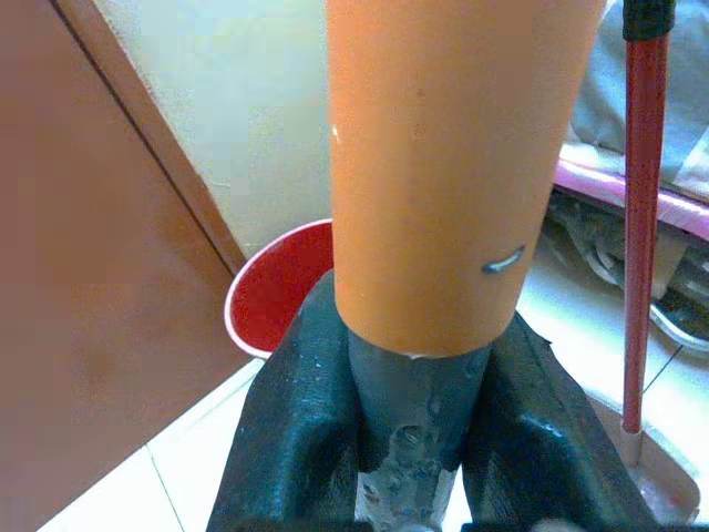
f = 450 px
[request] What is the depth value of the spot at pixel (324, 339)? Measure in mm.
[reply] 67 millimeters
[request] Which has the lower depth value, the orange broom handle at (454, 167) or the spot at pixel (575, 122)?
[reply] the orange broom handle at (454, 167)
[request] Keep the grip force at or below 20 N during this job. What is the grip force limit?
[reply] 20 N
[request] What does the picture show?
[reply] A thick orange cylinder with a dark grey lower part fills the middle of the view between dark gripper fingers, with a red bin, a brown door, a red pole and a white tiled floor behind it.
[request] Estimate the camera's range to the spot at pixel (599, 338). Measure in mm.
[reply] 849 millimeters
